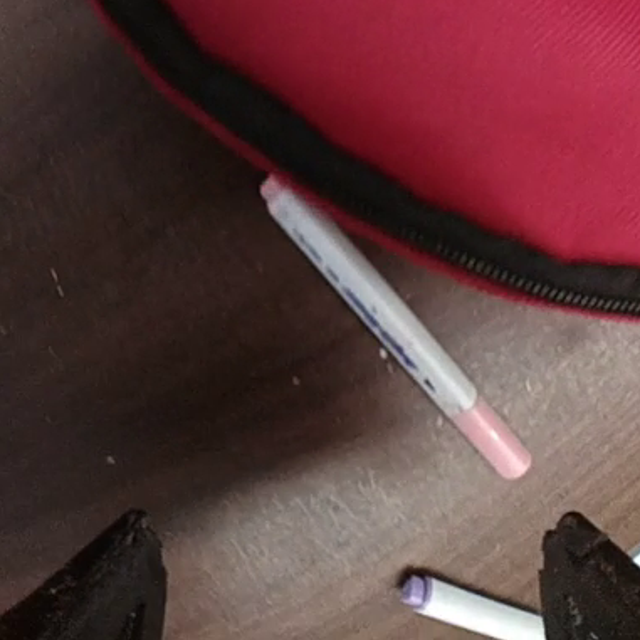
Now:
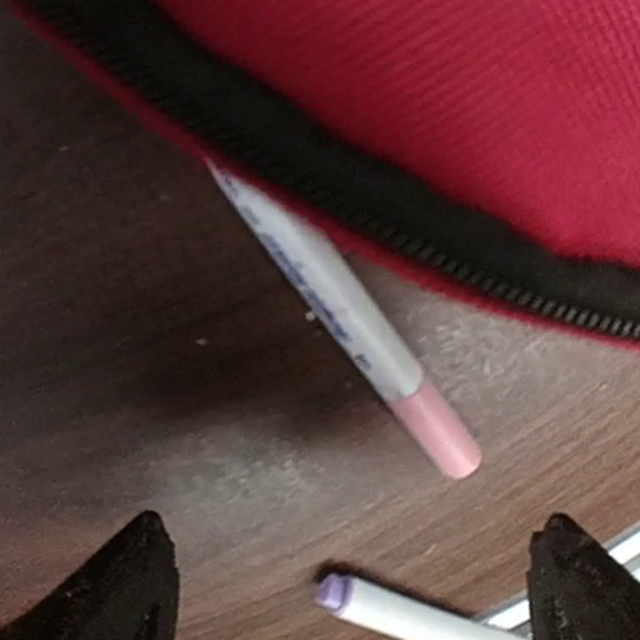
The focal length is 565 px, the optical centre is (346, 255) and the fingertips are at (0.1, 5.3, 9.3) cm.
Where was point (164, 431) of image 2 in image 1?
[264, 460]
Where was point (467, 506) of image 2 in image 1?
[525, 507]
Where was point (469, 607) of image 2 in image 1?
[534, 602]
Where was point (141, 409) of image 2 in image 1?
[245, 442]
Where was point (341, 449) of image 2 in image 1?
[416, 463]
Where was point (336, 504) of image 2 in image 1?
[413, 513]
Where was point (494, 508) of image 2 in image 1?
[548, 507]
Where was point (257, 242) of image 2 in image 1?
[339, 298]
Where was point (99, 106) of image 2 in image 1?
[202, 193]
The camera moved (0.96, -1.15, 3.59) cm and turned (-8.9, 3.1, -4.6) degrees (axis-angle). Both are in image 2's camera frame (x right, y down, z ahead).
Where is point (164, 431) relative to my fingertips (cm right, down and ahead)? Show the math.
Match in image 1: (264, 460)
Lens distortion: noticeable, but triangulation still works here
Without the rotation = (264, 460) rotated by (8.9, -3.1, 4.6) degrees = (224, 359)
Disparity in y = 359 − 431 = -72 px
Pixels from centre = 359 − 255 = 104 px
Depth = (focal length × move down − pixels from centre × move ahead) / disparity = (565 × (-1.15) − 104 × 3.59) / (-72) = (-649.75 − 373.36) / (-72) = -1023.11 / (-72) = 14.2 cm
Right of the camera ≈ -4.9 cm
Down from the camera ≈ 4.7 cm
From the fingertips = (right, down, depth) − fingertips = (-4.9, 4.7, 14.2) − (0.1, 5.3, 9.3) = (-5.0, -0.6, 4.9) cm
Between the fingers? no
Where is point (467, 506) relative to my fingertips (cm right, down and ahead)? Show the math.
Match in image 1: (525, 507)
Lens distortion: too large to triangulate
Depth ≈ 15.4 cm
Right of the camera ≈ 3.6 cm
Down from the camera ≈ 7.4 cm
From the fingertips = (right, down, depth) − fingertips = (3.6, 7.4, 15.4) − (0.1, 5.3, 9.3) = (3.5, 2.1, 6.1) cm
Between the fingers? no
